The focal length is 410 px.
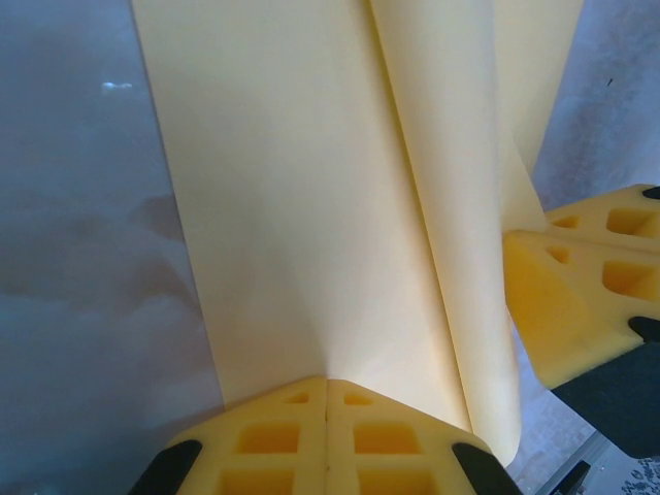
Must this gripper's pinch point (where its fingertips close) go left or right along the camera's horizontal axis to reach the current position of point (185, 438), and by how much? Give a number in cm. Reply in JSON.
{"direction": "left", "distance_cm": 2.3}

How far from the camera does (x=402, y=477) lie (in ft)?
0.195

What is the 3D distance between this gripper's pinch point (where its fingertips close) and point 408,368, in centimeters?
2.8

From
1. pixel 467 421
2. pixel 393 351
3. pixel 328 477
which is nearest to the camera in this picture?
pixel 328 477

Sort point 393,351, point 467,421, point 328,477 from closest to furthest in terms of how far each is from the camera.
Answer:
point 328,477 < point 393,351 < point 467,421

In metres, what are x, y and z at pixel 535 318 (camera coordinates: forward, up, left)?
(0.096, -0.016, -0.051)

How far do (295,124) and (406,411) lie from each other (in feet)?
0.177

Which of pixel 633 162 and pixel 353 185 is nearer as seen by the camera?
pixel 353 185

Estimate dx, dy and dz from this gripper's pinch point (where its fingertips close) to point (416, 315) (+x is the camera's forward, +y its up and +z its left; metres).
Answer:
(0.009, 0.018, -0.023)

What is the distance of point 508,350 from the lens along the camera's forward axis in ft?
0.365

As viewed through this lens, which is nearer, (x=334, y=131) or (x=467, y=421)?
(x=334, y=131)

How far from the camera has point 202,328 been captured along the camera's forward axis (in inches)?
2.58

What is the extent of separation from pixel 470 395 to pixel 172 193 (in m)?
0.106

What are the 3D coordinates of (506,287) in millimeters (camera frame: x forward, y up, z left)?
(103, -9, -47)

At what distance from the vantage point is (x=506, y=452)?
0.138 meters

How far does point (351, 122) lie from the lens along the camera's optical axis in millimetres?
66

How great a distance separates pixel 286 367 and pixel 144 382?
0.028 meters

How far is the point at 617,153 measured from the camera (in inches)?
5.88

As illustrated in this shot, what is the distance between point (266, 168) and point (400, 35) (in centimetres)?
2.8

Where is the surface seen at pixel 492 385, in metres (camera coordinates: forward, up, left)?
(0.115, -0.038, -0.048)

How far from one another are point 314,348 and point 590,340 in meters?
0.057

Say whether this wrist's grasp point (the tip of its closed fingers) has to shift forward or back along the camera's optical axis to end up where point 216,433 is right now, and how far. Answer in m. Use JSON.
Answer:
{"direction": "back", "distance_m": 0.027}

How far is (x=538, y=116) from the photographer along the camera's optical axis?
0.104 m

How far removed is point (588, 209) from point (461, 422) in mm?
87

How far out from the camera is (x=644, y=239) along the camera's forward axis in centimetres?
8.4

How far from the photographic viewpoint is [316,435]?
0.218 feet

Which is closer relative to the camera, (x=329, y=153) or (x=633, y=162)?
(x=329, y=153)
